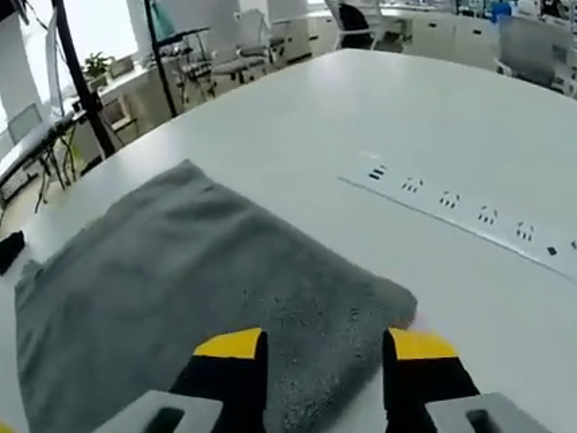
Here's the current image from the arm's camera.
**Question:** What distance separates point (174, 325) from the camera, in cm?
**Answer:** 20 cm

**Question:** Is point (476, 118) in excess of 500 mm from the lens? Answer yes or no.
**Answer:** No

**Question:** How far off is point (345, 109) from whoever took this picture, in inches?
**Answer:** 17 in

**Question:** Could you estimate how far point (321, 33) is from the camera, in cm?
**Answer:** 288 cm

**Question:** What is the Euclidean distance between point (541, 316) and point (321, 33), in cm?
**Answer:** 356 cm

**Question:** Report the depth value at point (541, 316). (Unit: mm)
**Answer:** 137 mm

